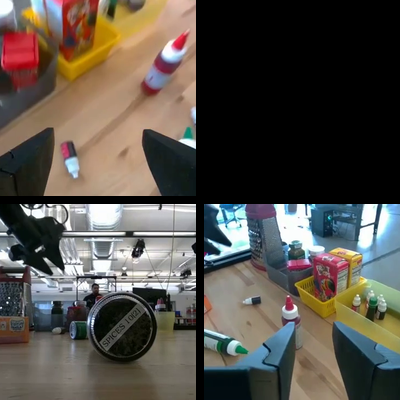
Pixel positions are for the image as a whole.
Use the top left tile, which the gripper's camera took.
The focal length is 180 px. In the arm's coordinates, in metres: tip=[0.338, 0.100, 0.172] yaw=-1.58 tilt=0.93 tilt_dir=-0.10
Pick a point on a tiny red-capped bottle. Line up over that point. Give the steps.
Tiny red-capped bottle: pixel (69, 158)
Going straight down, the gripper lands at: (76, 184)
Error right in the picture ≈ -0.012 m
Error up in the picture ≈ 0.029 m
Picture right, in the arm's axes = (cos(yaw), sin(yaw)) = (cos(-1.58), sin(-1.58)) = (-0.009, -1.000)
Picture up, in the arm's axes = (-sin(yaw), cos(yaw)) = (1.000, -0.009)
Move = error right × picture right + error up × picture up = -0.012 × (-0.009, -1.000) + 0.029 × (1.000, -0.009) = (0.029, 0.012) m
Goal = tip + move = (0.338, 0.100) + (0.029, 0.012) = (0.367, 0.112) m
Length of the move = √(0.029² + 0.012²) = 0.031 m
Lined up already (within 0.02 m)? 0.031 ≥ 0.02, so no
